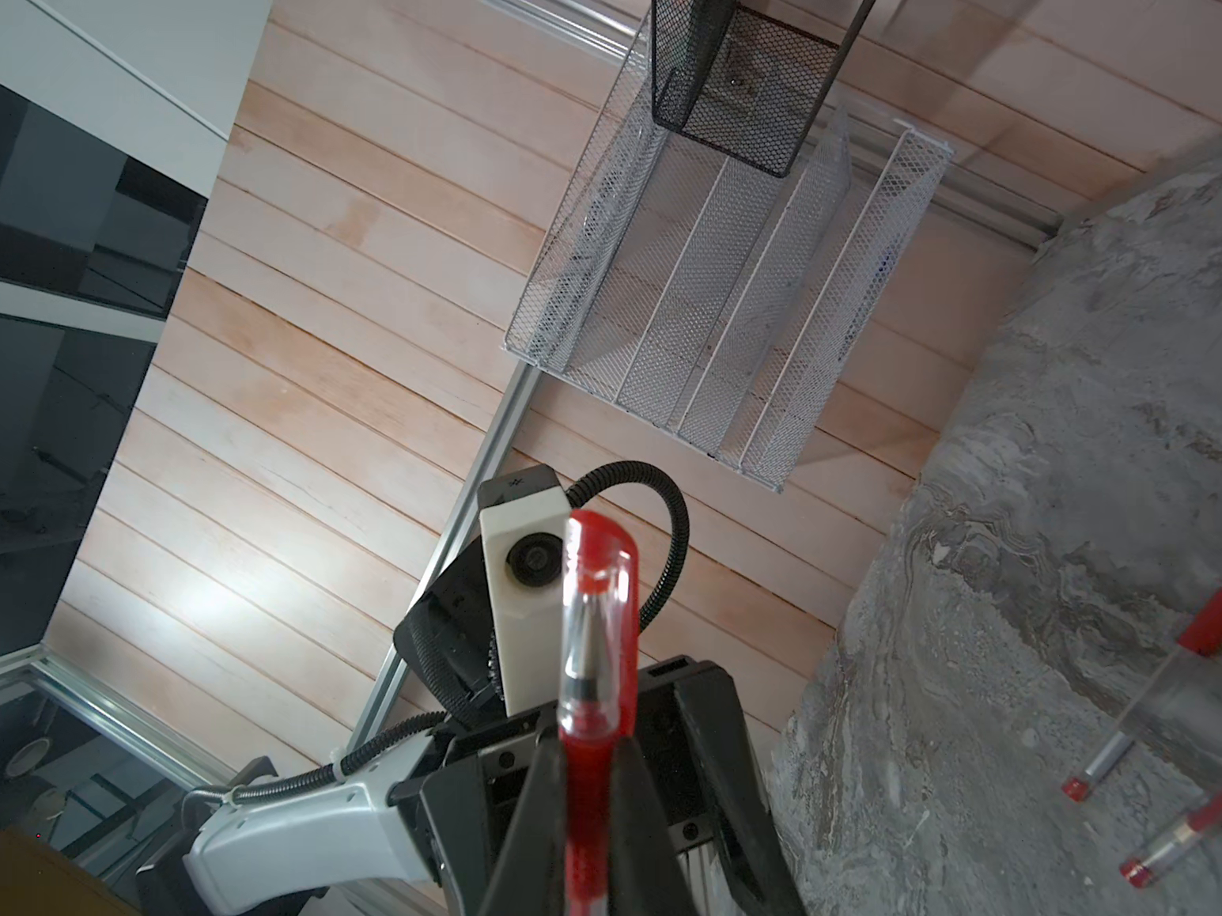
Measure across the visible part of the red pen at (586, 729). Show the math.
Actual size ≈ 1.1 cm
Edge pixels: (558, 728), (632, 732)
Apparent size = √((632 − 558)² + (732 − 728)²) = 74 px
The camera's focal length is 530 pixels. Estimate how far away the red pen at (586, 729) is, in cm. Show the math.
Depth = focal length × actual size / apparent size = 530 × 1.1 / 74 = 7.9 cm
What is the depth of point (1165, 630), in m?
0.256
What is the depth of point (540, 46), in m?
0.640
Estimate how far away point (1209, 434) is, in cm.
27.7
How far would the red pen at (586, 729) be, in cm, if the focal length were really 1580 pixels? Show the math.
Depth = focal length × actual size / apparent size = 1580 × 1.1 / 74 = 23.5 cm
